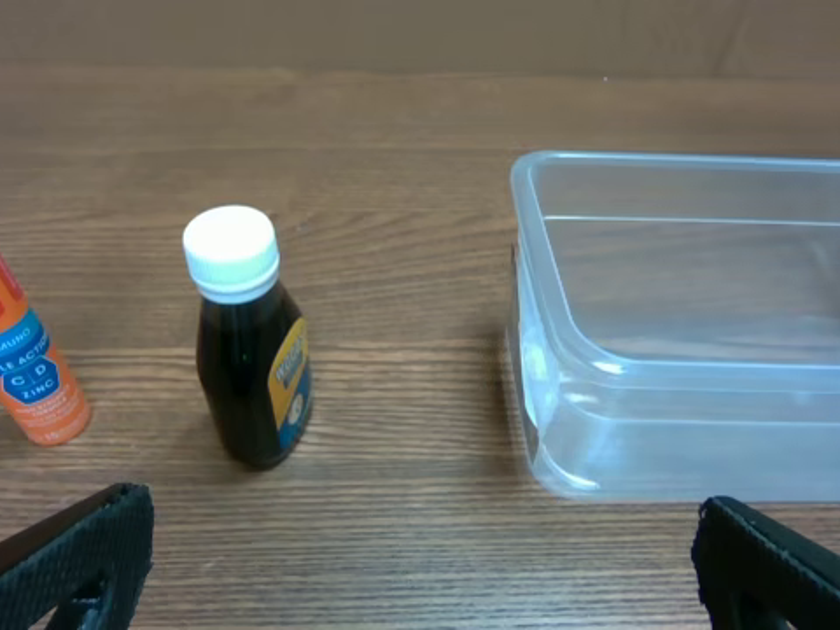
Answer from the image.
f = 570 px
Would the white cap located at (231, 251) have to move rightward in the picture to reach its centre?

Yes

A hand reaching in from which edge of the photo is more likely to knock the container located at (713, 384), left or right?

Right

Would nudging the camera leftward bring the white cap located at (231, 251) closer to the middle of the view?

Yes

